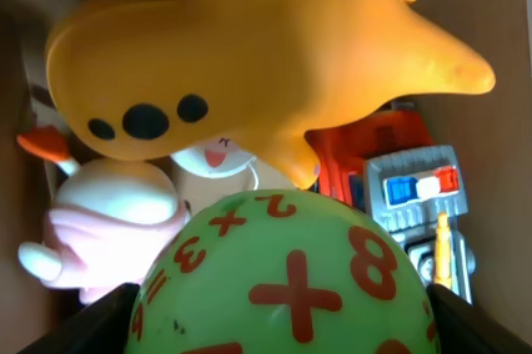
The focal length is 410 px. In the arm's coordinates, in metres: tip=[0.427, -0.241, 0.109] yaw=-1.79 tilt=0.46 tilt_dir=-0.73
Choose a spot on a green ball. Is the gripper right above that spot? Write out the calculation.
Green ball: at (281, 301)
Going straight down, the gripper lands at: (272, 306)
Offset right in the image ≈ -0.005 m (as if seen from straight overhead; perspective puts the point's pixel right of the landing spot)
Offset up in the image ≈ 0.012 m
Image right, in the arm's axes = (cos(yaw), sin(yaw)) = (cos(-1.79), sin(-1.79)) = (-0.217, -0.976)
Image up, in the arm's axes = (-sin(yaw), cos(yaw)) = (0.976, -0.217)
Move = offset right × image right + offset up × image up = -0.005 × (-0.217, -0.976) + 0.012 × (0.976, -0.217) = (0.013, 0.002) m
New position = tip + move = (0.427, -0.241) + (0.013, 0.002) = (0.440, -0.239) m
Length of the move = √(0.013² + 0.002²) = 0.013 m
Lined up (within 0.02 m)? 0.013 < 0.02, so yes
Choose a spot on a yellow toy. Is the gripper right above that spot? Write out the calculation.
Yellow toy: at (256, 60)
Going straight down, the gripper lands at: (272, 306)
Offset right in the image ≈ 0.004 m
Offset up in the image ≈ 0.064 m
Image right, in the arm's axes = (cos(yaw), sin(yaw)) = (cos(-1.79), sin(-1.79)) = (-0.217, -0.976)
Image up, in the arm's axes = (-sin(yaw), cos(yaw)) = (0.976, -0.217)
Move = offset right × image right + offset up × image up = 0.004 × (-0.217, -0.976) + 0.064 × (0.976, -0.217) = (0.062, -0.018) m
New position = tip + move = (0.427, -0.241) + (0.062, -0.018) = (0.489, -0.259) m
Length of the move = √(0.062² + (-0.018)²) = 0.065 m
Lined up (within 0.02 m)? 0.065 ≥ 0.02, so no
